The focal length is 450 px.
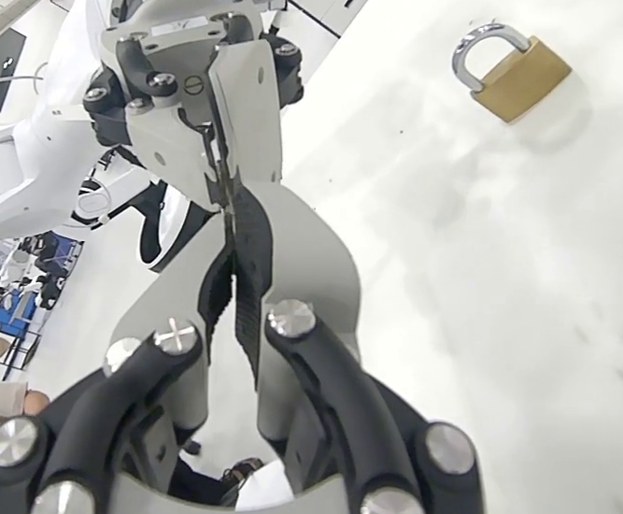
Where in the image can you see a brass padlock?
(511, 76)

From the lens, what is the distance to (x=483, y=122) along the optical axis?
1.028ft

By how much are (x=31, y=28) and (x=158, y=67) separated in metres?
6.39

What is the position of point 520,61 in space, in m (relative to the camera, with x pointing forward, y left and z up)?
(0.266, -0.118, 0.110)

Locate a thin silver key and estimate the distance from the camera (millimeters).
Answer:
[224, 145], 152 millimeters

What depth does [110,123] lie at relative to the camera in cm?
16.7

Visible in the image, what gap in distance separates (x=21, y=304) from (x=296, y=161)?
480.8cm

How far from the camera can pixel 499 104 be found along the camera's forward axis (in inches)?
11.30

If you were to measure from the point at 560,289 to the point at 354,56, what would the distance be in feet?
1.19

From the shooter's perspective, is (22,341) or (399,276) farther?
(22,341)

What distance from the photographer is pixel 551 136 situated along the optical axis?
0.27 metres

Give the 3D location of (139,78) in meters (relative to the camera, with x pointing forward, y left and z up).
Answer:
(0.158, 0.064, 0.070)

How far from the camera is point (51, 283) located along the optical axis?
4.34 metres

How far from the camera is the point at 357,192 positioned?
404 millimetres

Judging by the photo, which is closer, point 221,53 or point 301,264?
point 301,264

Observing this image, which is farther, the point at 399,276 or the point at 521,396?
the point at 399,276

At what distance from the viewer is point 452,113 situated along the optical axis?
13.43 inches

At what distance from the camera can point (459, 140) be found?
0.33 meters

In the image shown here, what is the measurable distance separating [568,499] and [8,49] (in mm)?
6551
